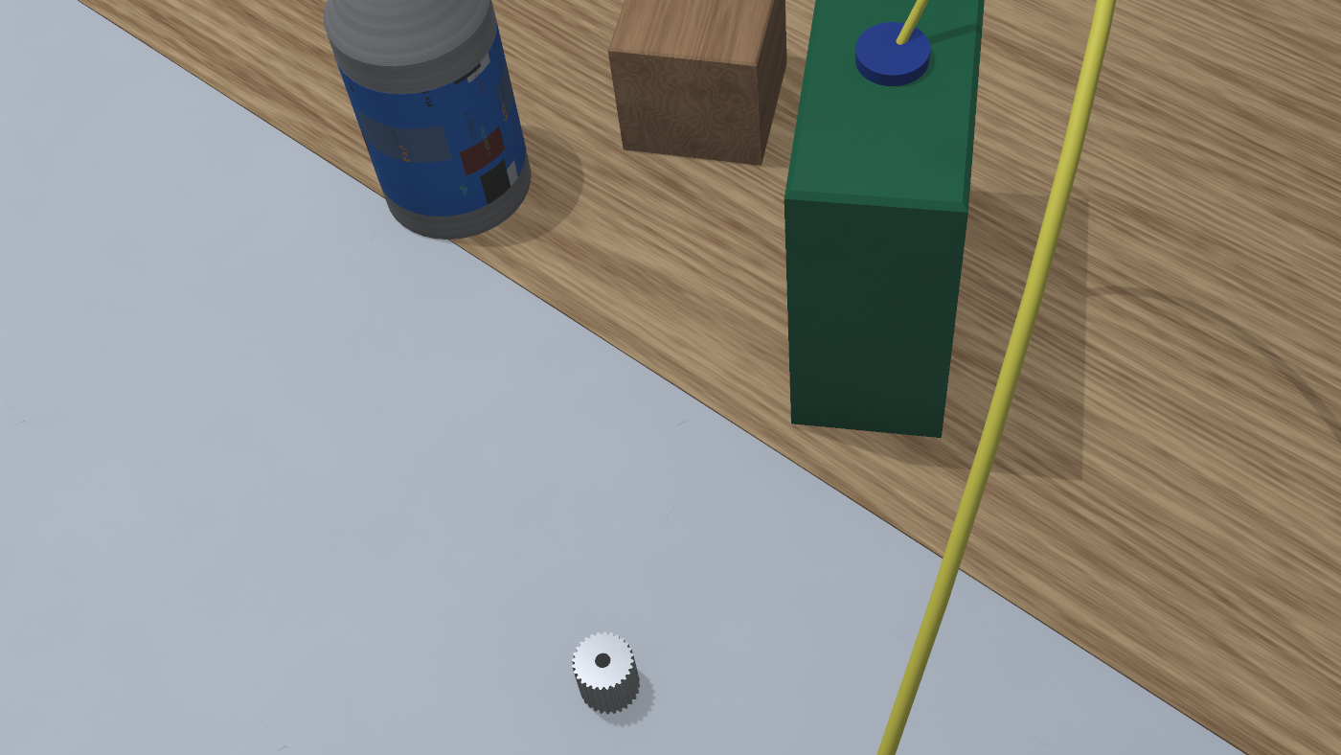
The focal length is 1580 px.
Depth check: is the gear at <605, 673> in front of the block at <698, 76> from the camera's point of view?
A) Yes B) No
A
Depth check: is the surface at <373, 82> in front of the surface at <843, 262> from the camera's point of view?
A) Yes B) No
B
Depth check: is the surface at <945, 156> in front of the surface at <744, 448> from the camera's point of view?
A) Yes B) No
A
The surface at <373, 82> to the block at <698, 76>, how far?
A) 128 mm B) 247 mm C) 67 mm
A
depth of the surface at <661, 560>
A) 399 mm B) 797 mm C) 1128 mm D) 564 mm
D
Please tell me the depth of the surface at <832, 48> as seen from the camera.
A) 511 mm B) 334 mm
A
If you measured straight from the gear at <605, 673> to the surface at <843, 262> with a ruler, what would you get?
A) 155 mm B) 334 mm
A
